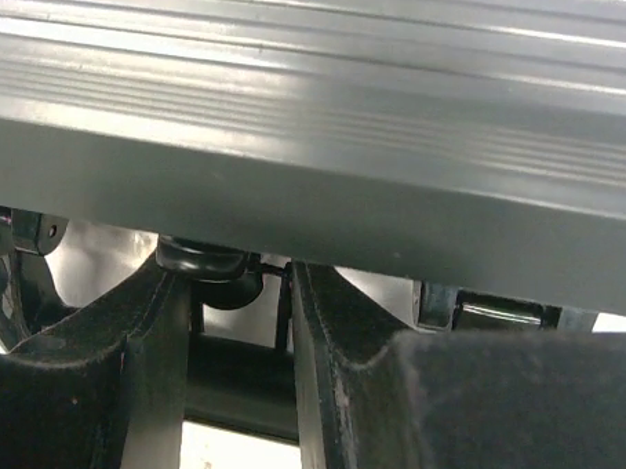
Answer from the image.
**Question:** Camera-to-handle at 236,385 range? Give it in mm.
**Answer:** 141mm

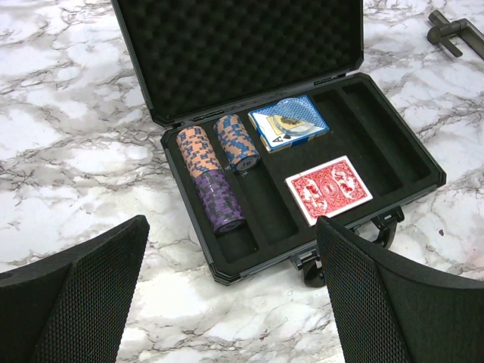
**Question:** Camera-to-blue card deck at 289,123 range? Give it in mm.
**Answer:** 389mm

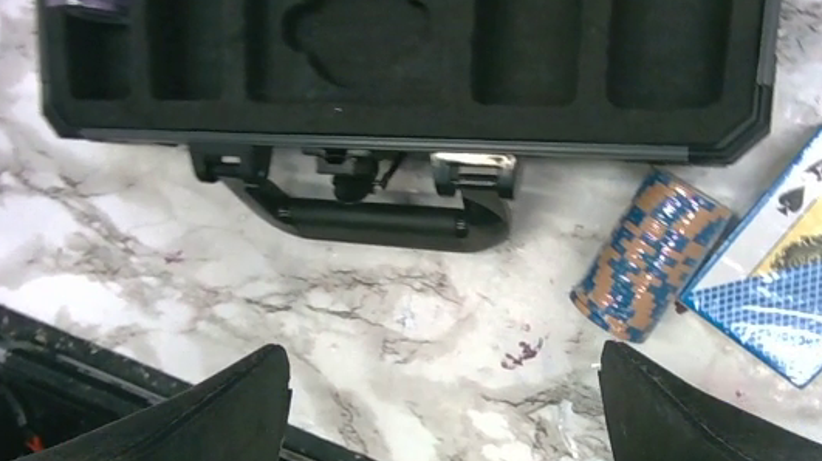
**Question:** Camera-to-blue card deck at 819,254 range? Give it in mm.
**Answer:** 244mm

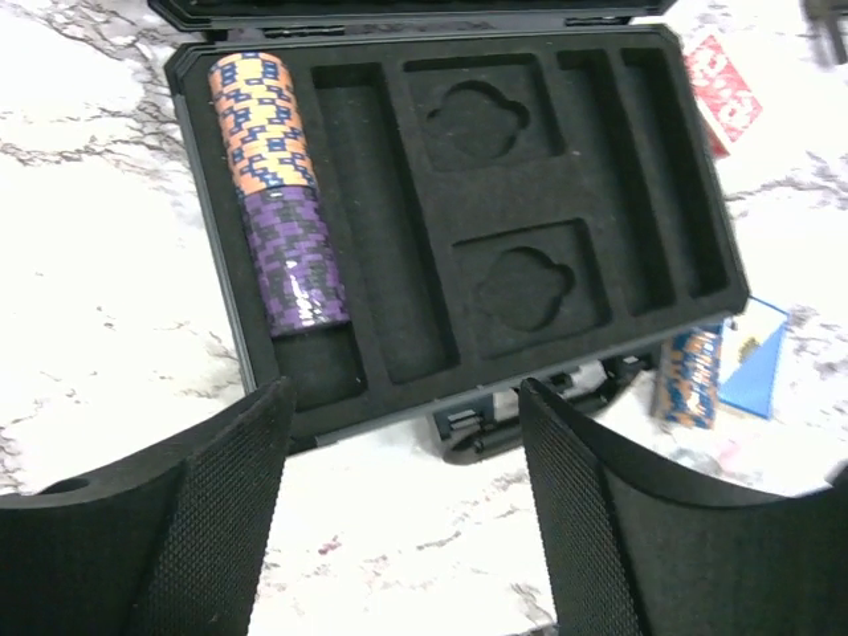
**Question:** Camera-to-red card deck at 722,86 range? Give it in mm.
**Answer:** 419mm

